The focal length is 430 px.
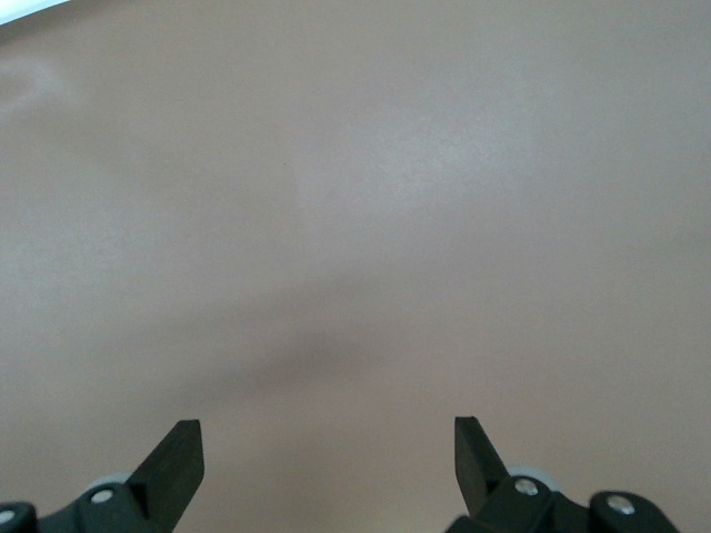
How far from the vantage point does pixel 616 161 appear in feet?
1.921

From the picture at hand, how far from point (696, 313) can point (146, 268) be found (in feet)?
2.606

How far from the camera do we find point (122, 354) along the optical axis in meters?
0.642

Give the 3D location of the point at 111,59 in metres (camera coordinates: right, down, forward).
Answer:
(-0.342, -0.290, 0.590)

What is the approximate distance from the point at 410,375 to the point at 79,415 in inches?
20.15

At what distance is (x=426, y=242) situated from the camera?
0.608 metres

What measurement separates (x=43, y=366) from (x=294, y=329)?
392mm

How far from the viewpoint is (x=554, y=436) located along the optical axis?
0.637 meters

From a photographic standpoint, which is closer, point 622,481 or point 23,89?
point 23,89

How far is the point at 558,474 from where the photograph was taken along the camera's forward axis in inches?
25.35

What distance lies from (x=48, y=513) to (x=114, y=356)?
286 millimetres

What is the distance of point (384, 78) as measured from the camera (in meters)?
0.582

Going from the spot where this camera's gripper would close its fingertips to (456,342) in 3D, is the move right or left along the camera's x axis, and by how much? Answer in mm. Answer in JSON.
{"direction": "right", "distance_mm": 153}

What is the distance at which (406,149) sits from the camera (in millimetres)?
593

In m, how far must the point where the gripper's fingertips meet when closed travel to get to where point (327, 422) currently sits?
0.512

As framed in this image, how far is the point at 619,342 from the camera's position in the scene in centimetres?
61.6

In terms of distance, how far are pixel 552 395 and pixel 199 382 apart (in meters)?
0.525

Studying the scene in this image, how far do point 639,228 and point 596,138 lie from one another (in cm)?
14.0

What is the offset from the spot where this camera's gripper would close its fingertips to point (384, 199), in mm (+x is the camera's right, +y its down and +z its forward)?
(48, -156, 438)

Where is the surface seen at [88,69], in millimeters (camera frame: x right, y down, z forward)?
(-376, -277, 593)

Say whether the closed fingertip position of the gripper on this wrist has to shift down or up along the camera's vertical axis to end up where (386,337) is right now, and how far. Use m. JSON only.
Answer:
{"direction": "down", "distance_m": 0.040}

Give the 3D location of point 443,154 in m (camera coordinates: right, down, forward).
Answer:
(0.118, -0.156, 0.592)

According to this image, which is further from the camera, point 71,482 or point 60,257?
point 71,482

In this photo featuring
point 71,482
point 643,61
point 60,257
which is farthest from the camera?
point 71,482

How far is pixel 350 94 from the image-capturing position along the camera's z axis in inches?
23.08

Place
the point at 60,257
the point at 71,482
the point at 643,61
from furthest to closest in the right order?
the point at 71,482 → the point at 60,257 → the point at 643,61

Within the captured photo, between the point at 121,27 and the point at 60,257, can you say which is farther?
the point at 60,257
